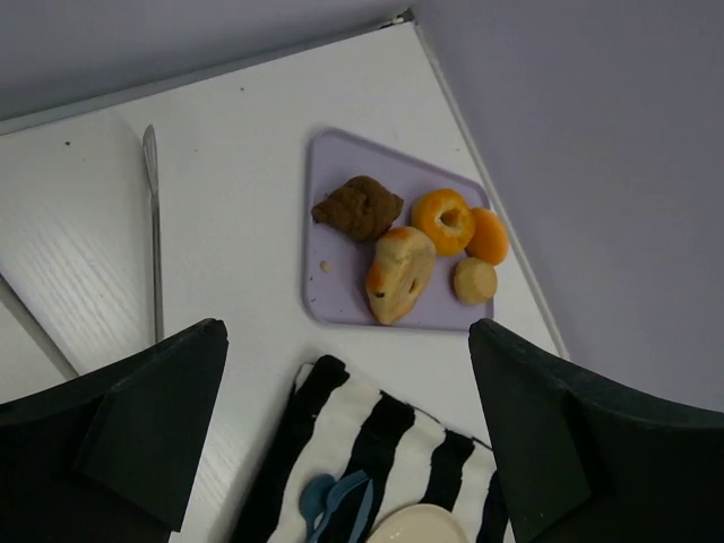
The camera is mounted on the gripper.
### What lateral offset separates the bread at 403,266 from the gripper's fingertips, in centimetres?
For the fingers to line up with the bread at 403,266, the hand should shift 5 cm right.

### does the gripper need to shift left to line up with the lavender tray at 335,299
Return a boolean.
True

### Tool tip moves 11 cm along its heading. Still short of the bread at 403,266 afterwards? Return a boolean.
True

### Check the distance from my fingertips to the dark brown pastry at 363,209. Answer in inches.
Measured from the fingertips, the dark brown pastry at 363,209 is 13 in away.

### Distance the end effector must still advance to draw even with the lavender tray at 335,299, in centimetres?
Only counting the approach direction, the lavender tray at 335,299 is forward of the fingertip plane by 20 cm.

